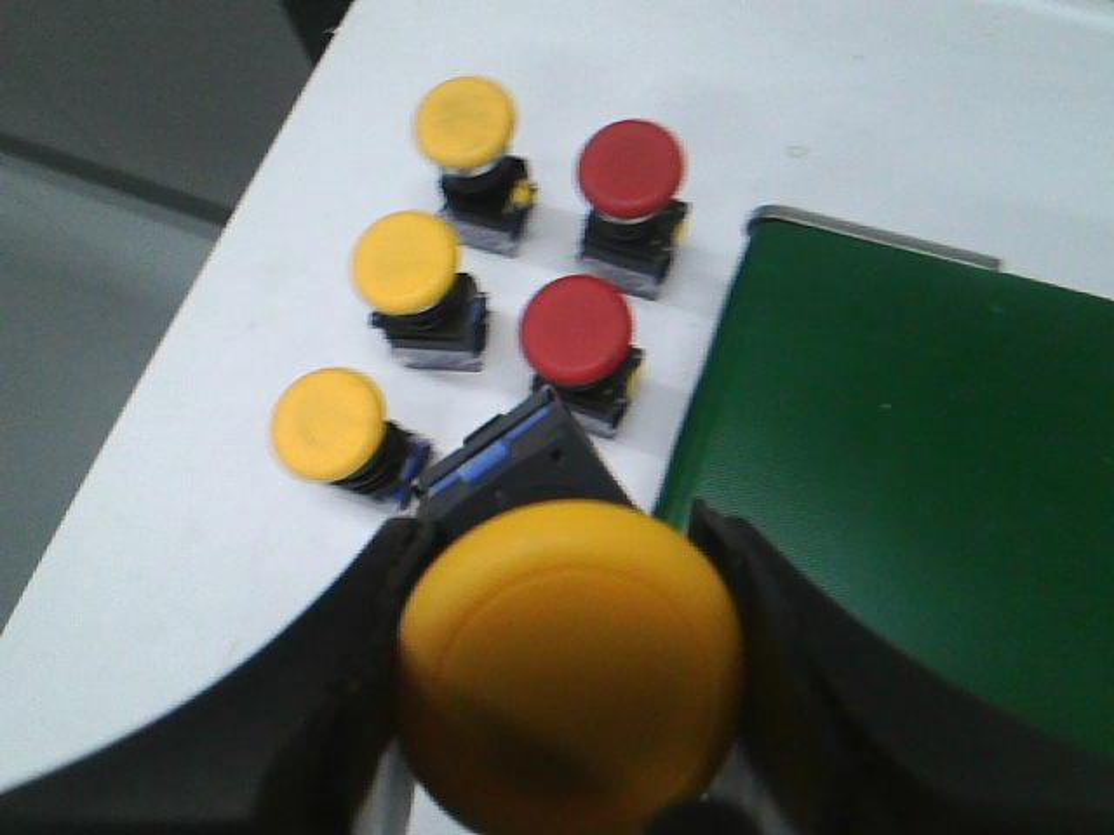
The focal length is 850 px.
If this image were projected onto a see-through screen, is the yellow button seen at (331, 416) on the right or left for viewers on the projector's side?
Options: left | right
left
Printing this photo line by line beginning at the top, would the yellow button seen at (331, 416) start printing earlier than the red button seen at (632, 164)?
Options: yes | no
no
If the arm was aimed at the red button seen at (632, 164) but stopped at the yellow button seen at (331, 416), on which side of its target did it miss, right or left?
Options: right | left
left
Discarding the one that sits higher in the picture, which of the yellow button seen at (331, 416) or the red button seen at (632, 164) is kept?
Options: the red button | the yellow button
the yellow button
